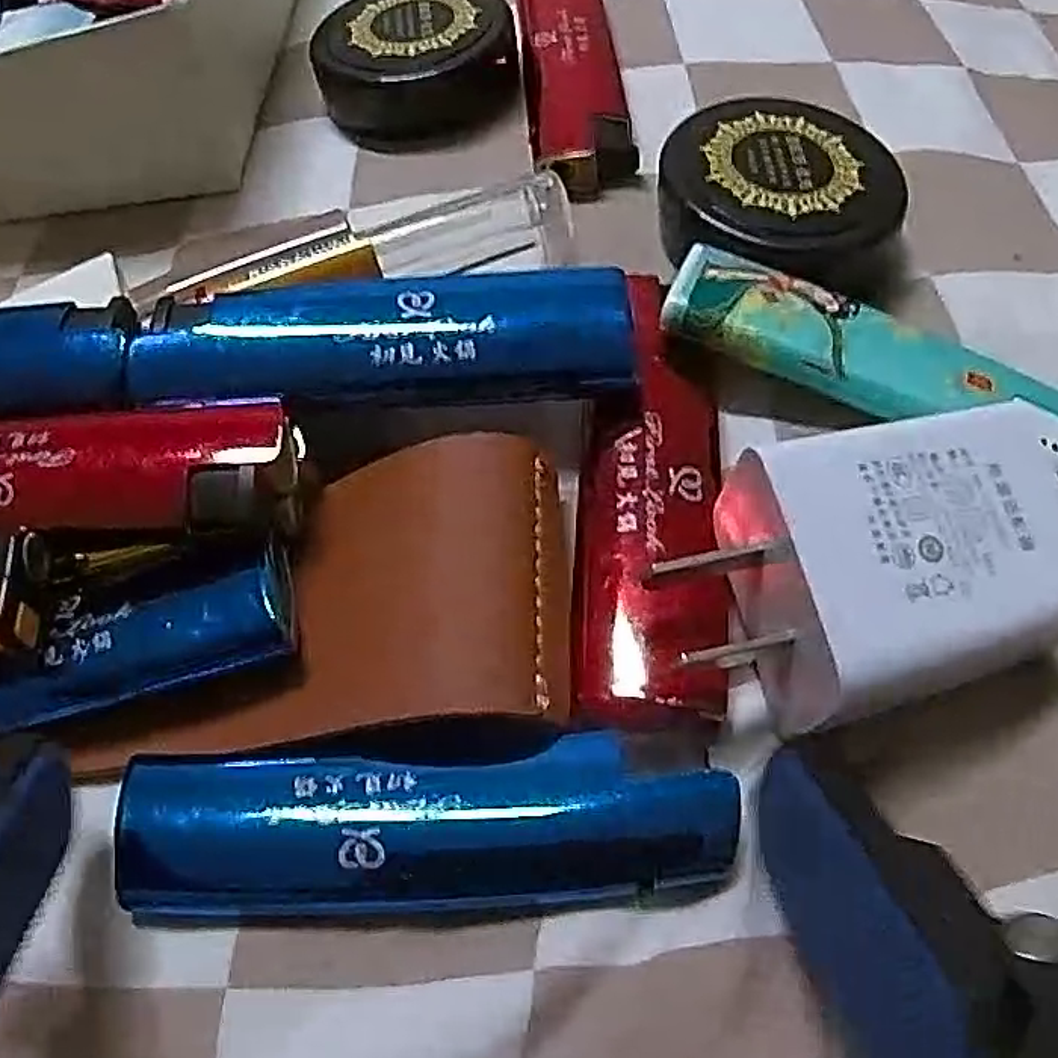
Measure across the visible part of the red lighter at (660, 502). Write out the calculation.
True size ≈ 2.0 cm
Endpoints: (579, 502), (712, 502)
Apparent size = 712 - 579 = 133 px
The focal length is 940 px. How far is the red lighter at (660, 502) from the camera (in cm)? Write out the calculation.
Distance = focal length × true size / apparent size = 940 × 2.0 / 133 = 14.1 cm
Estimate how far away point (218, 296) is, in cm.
15.0
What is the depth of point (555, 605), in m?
0.123
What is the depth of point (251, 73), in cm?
20.6
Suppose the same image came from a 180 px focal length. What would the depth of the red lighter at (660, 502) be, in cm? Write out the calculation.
Distance = focal length × true size / apparent size = 180 × 2.0 / 133 = 2.7 cm
